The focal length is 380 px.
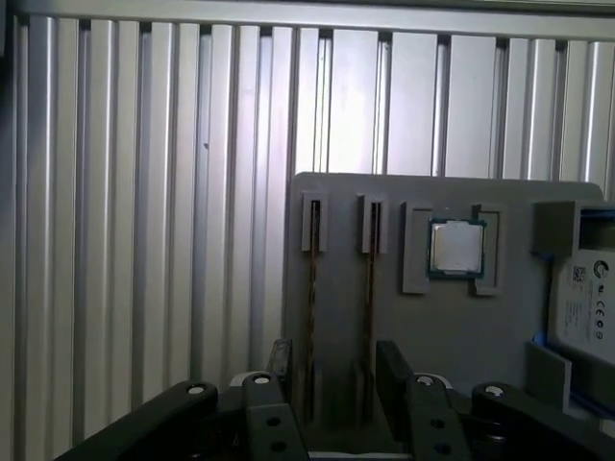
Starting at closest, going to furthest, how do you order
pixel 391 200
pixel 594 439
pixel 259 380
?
pixel 594 439 → pixel 259 380 → pixel 391 200

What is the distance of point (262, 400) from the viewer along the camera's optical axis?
0.317ft

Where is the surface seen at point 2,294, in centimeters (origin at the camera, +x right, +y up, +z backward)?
(-20.5, -4.0, -25.2)

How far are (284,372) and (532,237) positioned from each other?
20.7 cm

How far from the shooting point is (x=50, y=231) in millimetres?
251

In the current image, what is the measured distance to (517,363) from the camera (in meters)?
0.250

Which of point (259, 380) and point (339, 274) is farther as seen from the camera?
point (339, 274)

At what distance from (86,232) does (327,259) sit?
0.161m

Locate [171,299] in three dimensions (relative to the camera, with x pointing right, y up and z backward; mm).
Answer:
(-91, -43, -253)

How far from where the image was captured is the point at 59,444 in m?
0.256

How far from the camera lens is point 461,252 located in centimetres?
23.6

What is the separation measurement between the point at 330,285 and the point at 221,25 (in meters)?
0.186

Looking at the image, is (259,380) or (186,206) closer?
(259,380)

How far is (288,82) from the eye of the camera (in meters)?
0.250

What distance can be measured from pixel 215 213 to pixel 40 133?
0.127 metres

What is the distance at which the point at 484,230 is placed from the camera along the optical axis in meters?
0.237

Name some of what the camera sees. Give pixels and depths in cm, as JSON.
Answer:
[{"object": "twin stick", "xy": [372, 289], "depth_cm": 24.3}, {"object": "holder", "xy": [452, 327], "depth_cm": 25.0}]

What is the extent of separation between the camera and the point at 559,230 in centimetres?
22.3
